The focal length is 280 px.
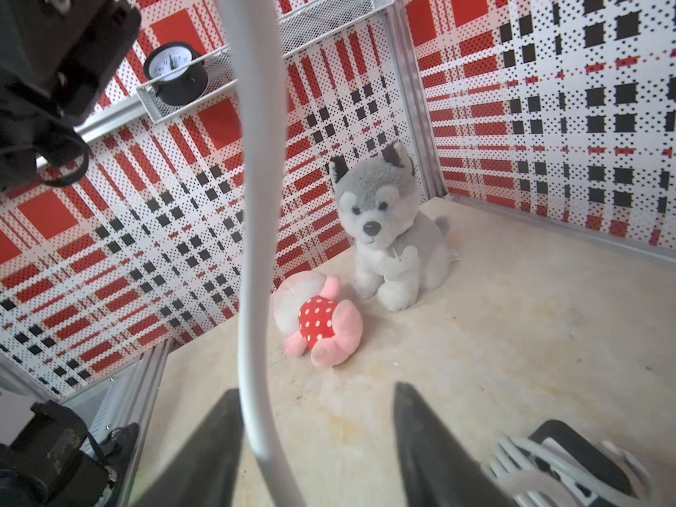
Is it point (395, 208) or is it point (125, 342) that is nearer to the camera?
point (395, 208)

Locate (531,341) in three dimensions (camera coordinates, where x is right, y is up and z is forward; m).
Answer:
(0.218, -0.093, 0.344)

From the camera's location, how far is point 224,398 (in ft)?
0.28

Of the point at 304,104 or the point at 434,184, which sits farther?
the point at 434,184

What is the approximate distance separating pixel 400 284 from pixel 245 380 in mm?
378

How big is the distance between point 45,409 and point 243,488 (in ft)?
0.82

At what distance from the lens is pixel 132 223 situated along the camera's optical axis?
21.43 inches

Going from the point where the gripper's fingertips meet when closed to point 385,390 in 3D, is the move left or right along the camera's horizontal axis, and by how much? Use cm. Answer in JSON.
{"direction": "right", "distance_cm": 6.4}

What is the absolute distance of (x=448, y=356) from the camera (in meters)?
0.36

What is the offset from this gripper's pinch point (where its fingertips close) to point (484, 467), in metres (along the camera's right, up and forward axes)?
(0.136, -0.129, 0.171)

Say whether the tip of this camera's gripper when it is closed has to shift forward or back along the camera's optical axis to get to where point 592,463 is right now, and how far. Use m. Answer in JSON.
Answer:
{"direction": "forward", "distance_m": 0.098}

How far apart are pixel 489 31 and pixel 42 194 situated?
80.7 centimetres

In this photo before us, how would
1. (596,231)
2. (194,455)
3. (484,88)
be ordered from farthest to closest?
(484,88) > (596,231) > (194,455)

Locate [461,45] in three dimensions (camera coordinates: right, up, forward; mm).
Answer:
(212, 339, 510)

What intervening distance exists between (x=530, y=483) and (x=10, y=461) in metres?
0.47

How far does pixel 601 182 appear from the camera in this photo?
0.44m

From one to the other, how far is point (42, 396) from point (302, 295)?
0.66 meters

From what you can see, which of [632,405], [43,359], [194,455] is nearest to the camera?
[194,455]

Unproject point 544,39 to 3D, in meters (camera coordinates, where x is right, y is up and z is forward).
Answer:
(0.276, 0.269, 0.402)

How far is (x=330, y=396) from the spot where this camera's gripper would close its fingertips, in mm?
310

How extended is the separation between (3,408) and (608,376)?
62.1cm

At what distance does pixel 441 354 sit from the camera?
37.1 cm

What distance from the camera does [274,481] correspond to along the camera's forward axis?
0.231 ft

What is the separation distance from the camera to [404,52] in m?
0.60

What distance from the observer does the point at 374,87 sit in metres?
0.63

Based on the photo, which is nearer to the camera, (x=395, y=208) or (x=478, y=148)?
(x=395, y=208)

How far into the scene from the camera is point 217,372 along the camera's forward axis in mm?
498
